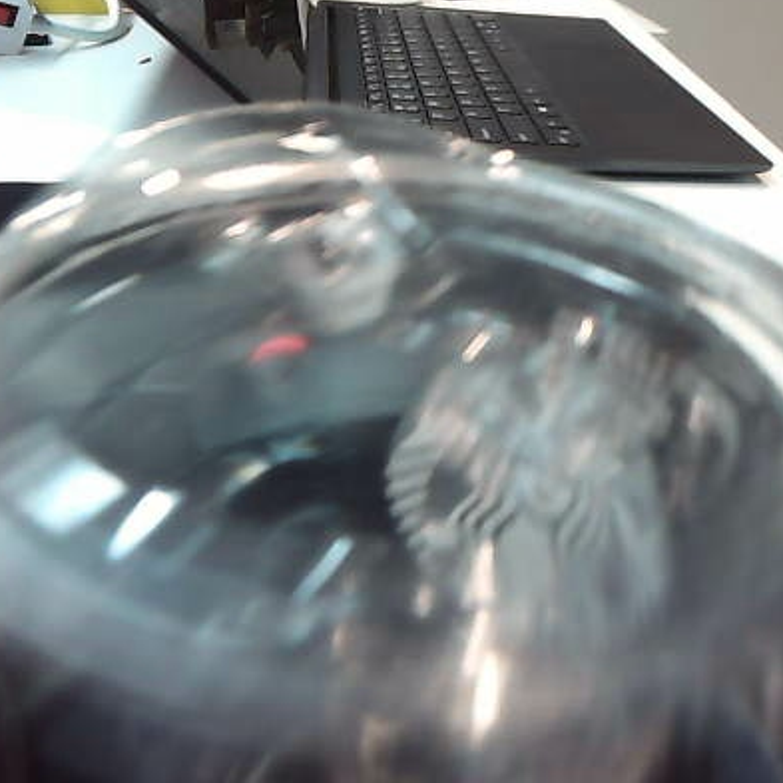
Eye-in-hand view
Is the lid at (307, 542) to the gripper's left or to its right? left
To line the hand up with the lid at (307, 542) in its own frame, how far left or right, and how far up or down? 0.8 inches to the left, 2.6 inches down
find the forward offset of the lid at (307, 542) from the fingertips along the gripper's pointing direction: 3.4 inches
